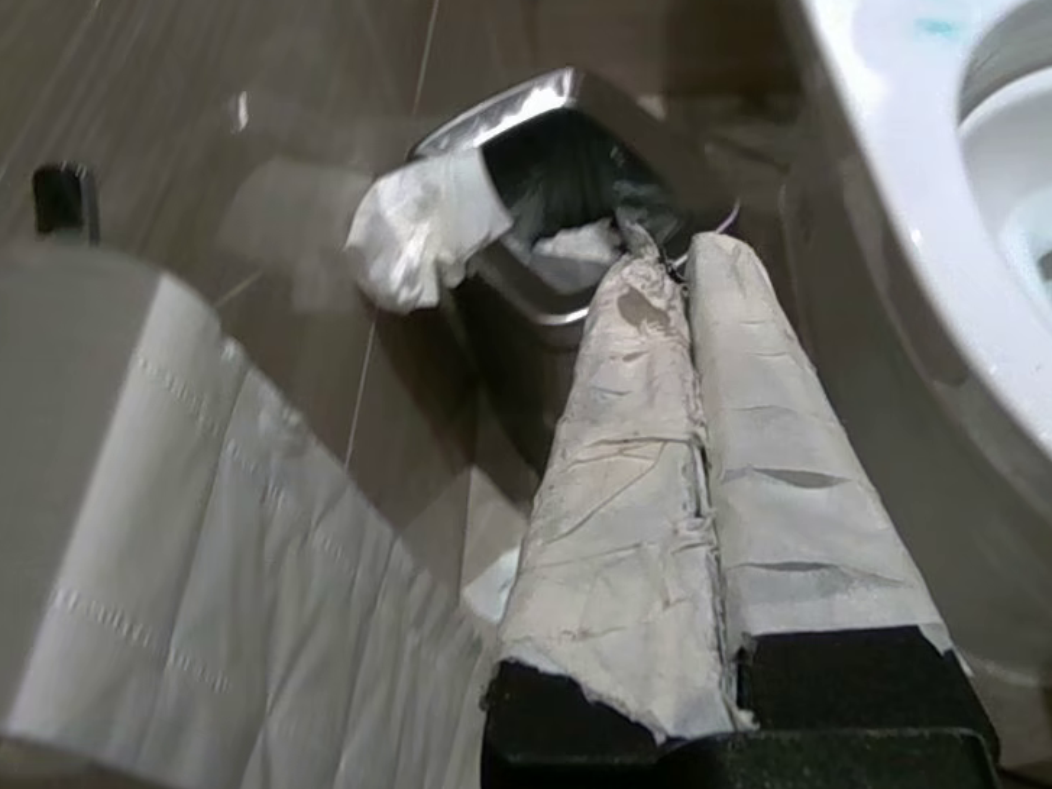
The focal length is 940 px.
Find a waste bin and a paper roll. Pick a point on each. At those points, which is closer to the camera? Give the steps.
Waste bin: at (579, 154), depth ≈ 75.3 cm
Paper roll: at (109, 588), depth ≈ 18.9 cm
Compare the depths: 18.9 < 75.3
Closer: paper roll
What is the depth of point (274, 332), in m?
0.488
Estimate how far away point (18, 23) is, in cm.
30.2
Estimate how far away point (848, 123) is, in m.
0.506
